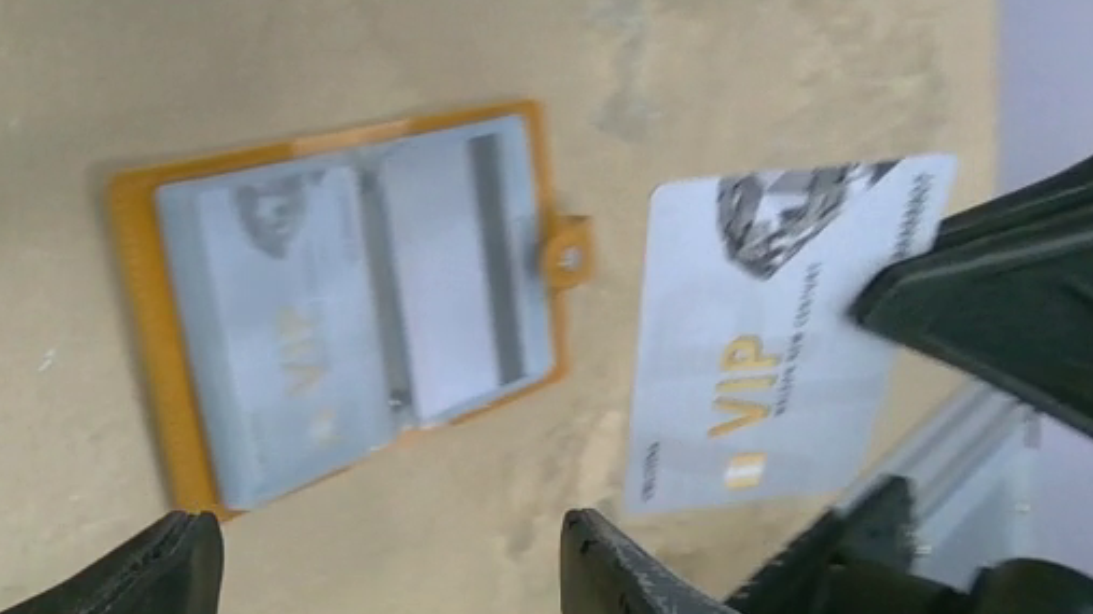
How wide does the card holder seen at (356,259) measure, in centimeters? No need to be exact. 10cm.
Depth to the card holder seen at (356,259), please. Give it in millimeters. 279mm.
